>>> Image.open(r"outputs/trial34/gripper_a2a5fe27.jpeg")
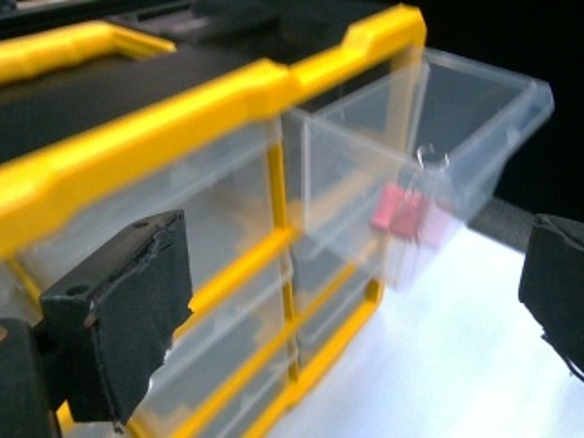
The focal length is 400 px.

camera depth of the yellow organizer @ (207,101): 16 cm
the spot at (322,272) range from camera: 31 cm
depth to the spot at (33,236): 12 cm
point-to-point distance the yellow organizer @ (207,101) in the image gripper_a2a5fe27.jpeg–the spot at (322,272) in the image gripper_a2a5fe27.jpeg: 18 cm
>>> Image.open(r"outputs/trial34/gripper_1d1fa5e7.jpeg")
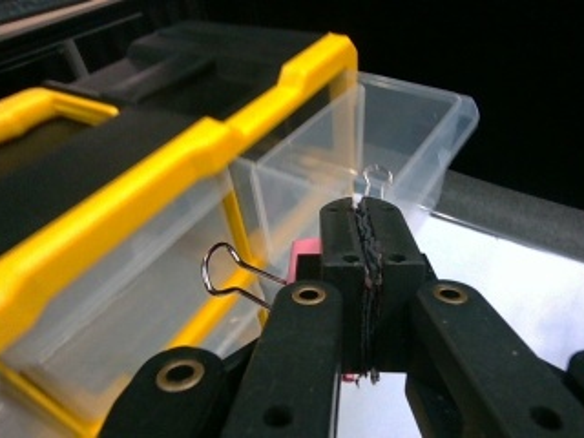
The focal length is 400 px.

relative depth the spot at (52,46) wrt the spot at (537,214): -36 cm
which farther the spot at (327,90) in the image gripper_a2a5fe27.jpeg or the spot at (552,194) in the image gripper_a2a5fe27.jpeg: The spot at (552,194) in the image gripper_a2a5fe27.jpeg
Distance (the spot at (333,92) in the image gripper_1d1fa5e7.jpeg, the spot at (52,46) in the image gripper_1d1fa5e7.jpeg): 96 cm
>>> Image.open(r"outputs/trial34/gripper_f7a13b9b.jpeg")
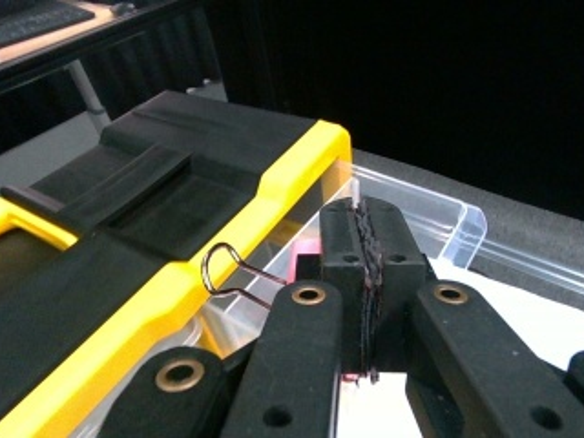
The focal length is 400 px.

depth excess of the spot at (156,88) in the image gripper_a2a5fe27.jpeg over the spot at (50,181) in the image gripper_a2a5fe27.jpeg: 5 cm
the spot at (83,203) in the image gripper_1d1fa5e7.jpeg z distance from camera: 16 cm
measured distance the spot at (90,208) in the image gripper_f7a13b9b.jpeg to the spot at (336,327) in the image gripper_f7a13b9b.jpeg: 18 cm
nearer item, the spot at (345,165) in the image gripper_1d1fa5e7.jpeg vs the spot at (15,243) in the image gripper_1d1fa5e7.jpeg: The spot at (15,243) in the image gripper_1d1fa5e7.jpeg
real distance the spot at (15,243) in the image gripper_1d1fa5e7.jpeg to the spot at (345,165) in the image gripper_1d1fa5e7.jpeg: 21 cm
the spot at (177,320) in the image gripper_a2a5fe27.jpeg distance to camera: 9 cm
